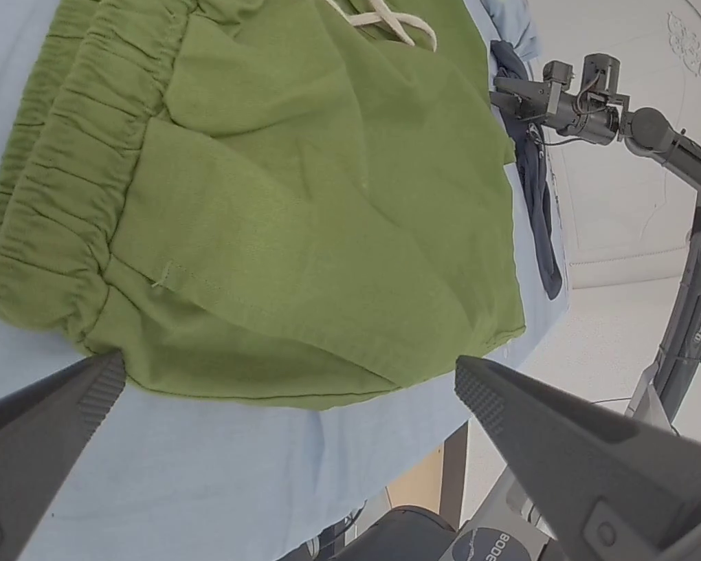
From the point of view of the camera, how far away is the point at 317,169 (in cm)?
13.3

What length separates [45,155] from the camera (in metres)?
0.069

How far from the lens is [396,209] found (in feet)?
0.706

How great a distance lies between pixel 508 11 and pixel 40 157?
94.6cm

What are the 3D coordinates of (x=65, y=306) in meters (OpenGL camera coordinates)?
(-0.077, -0.011, -0.080)

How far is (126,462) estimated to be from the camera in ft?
0.324

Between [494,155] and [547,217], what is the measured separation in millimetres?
400

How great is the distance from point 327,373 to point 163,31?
0.471 ft

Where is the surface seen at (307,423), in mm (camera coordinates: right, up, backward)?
(-18, -66, -164)

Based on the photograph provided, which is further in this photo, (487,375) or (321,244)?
(321,244)

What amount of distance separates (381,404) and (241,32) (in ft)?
0.665

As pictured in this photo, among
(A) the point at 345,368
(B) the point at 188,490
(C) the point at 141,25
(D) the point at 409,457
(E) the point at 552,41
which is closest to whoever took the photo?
(C) the point at 141,25

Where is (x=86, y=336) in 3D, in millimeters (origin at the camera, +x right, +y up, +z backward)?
(-73, -20, -86)

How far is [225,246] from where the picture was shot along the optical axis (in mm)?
107

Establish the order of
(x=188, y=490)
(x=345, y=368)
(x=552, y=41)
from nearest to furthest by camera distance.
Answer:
1. (x=188, y=490)
2. (x=345, y=368)
3. (x=552, y=41)

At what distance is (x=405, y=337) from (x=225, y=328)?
0.309 ft

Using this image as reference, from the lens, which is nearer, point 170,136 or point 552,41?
point 170,136

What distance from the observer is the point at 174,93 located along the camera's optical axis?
92 mm

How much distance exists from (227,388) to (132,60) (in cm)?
11.3

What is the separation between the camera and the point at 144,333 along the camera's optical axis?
0.325ft

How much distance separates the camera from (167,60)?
0.088 metres

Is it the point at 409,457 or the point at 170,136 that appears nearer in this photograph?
the point at 170,136

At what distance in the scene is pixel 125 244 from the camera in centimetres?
9.1
